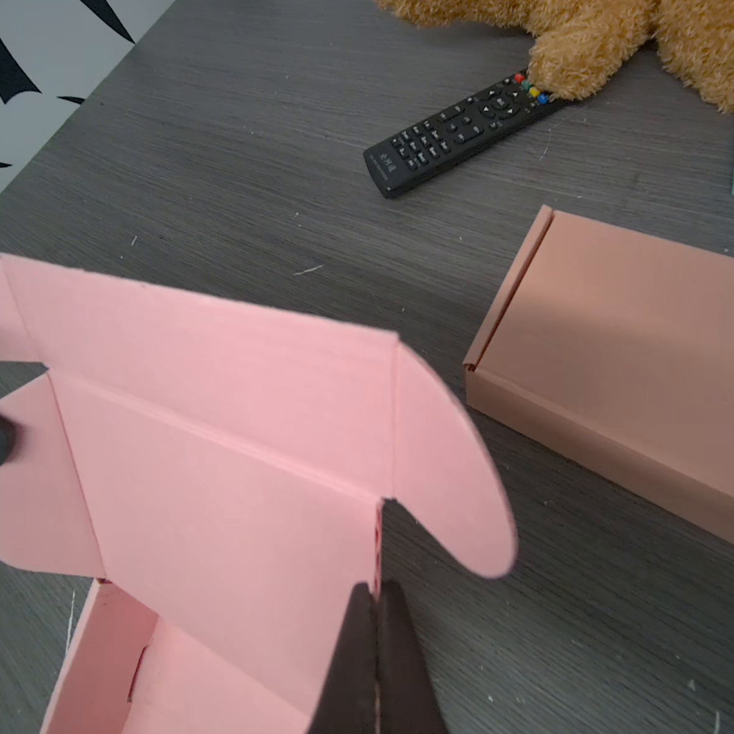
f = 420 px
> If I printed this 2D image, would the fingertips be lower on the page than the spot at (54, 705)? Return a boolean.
False
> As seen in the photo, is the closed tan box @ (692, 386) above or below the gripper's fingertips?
Above
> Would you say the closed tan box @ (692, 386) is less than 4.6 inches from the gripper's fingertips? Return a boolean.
False
